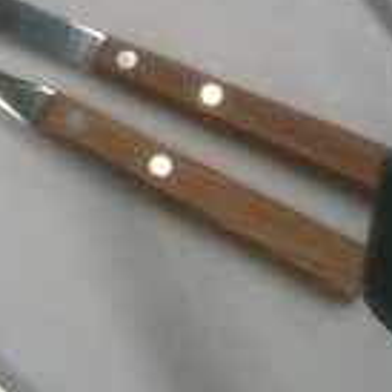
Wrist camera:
Prompt: What distance separates the fork seen at (44, 104) from the spot at pixel (178, 81) (millimeters)? Answer in JSON.
Response: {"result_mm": 41}

Prompt: How far is the spot at pixel (276, 264) away from the spot at pixel (213, 356) (millimeters)? Answer in JSON.
Response: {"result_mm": 31}

Prompt: What distance is the spot at pixel (276, 264) from the camera at (millimeters)? Answer in JSON.
Response: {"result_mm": 184}

Prompt: Less than 70 millimeters from the camera: is that where the fork seen at (44, 104) is? Answer in JSON.
Response: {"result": false}

Prompt: Estimate the distance between the camera and the spot at pixel (339, 24). (in millimeters) Answer in JSON.
Response: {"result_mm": 207}

Prompt: How much distance separates the camera from the spot at pixel (178, 81) (millimeters)? Answer in JSON.
Response: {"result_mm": 185}

Prompt: Depth to the spot at pixel (47, 376), please. (in millimeters) Answer in JSON.
Response: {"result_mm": 168}

